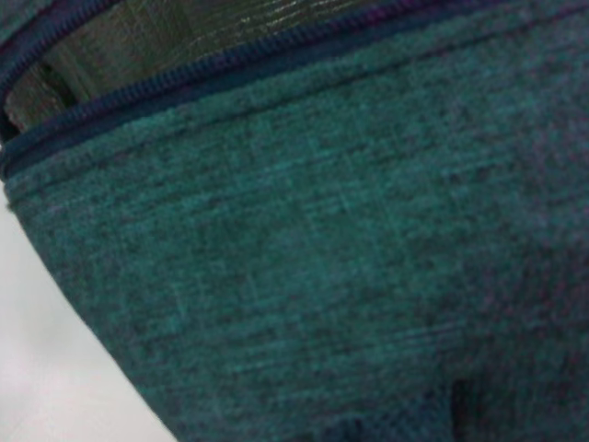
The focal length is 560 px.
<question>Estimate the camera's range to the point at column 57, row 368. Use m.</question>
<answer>0.247 m</answer>
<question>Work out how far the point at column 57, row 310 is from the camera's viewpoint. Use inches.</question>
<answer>10.2 in</answer>
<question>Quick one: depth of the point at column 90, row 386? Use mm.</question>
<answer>243 mm</answer>
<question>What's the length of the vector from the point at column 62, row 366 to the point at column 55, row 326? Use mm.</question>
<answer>19 mm</answer>
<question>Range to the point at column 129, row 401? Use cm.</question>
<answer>23.8 cm</answer>
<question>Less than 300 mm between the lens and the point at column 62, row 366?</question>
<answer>yes</answer>
